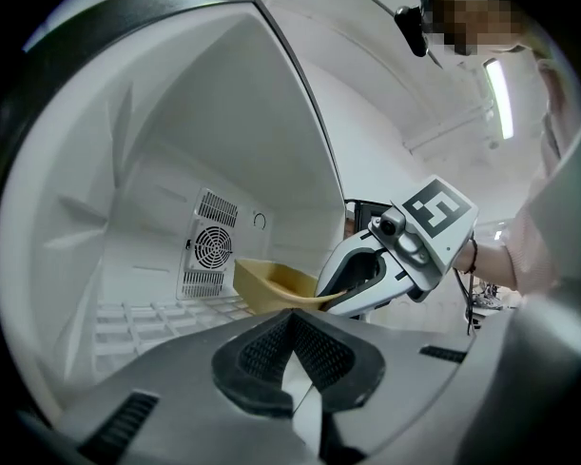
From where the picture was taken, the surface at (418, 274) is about 110 millimetres away.
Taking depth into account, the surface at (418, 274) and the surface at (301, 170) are 208 millimetres apart.
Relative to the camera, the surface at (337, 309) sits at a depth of 135 millimetres.
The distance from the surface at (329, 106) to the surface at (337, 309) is 1468 millimetres.
